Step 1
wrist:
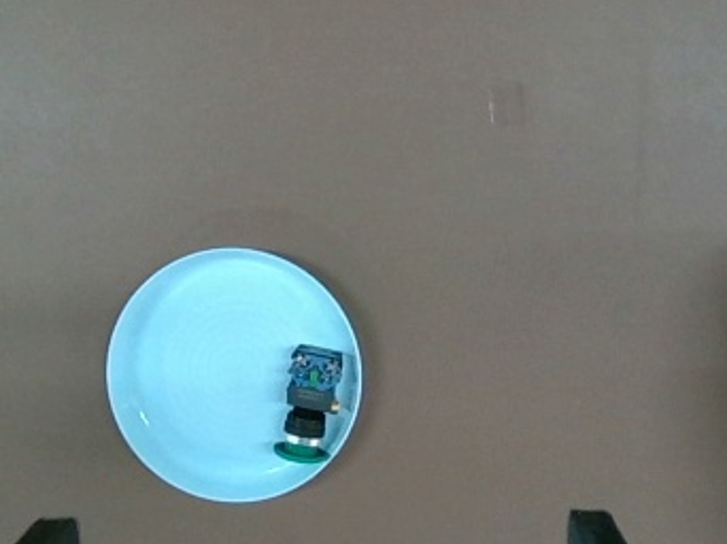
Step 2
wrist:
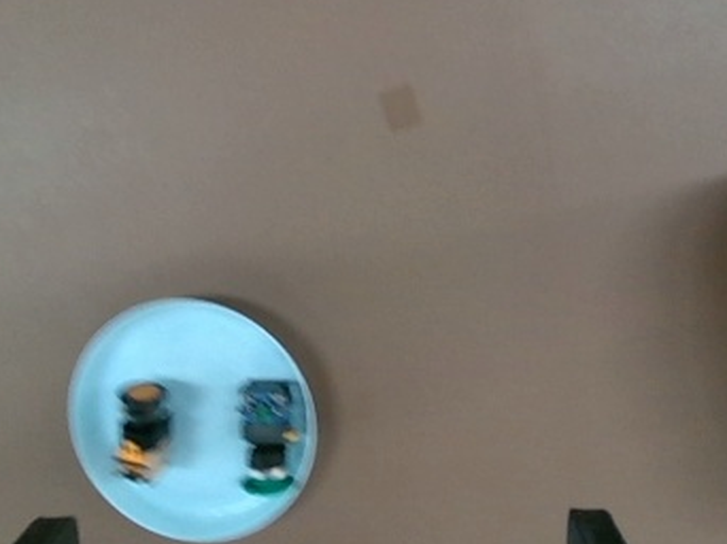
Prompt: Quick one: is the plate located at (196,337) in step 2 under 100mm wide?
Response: no

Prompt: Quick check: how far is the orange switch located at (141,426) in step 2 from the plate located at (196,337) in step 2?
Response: From the orange switch located at (141,426) in step 2 to the plate located at (196,337) in step 2 it is 73mm.

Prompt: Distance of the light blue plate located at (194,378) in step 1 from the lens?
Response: Looking through the camera, the light blue plate located at (194,378) in step 1 is about 603mm away.

